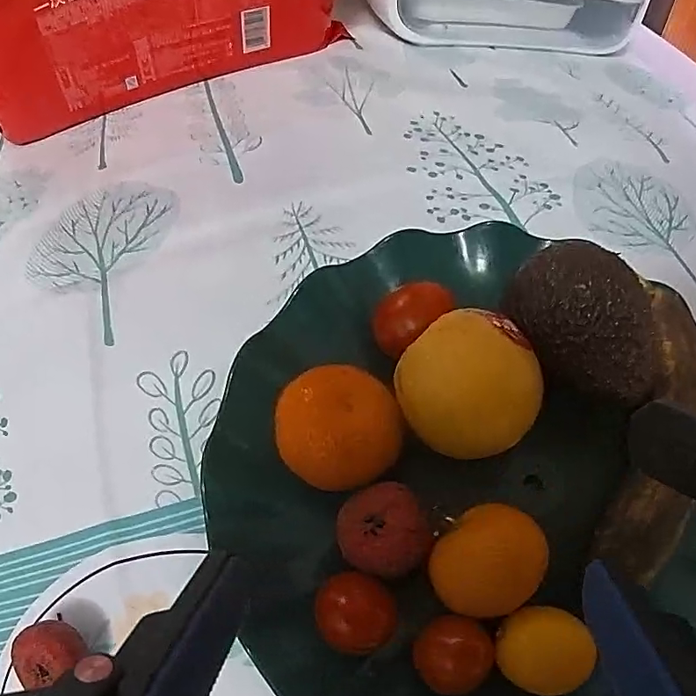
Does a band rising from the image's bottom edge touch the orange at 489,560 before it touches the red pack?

yes

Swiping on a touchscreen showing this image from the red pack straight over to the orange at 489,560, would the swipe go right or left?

right

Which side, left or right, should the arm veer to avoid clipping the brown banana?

left

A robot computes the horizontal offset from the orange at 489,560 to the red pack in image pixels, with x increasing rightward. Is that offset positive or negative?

negative

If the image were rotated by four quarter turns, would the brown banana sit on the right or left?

right

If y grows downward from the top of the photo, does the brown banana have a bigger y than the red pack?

yes

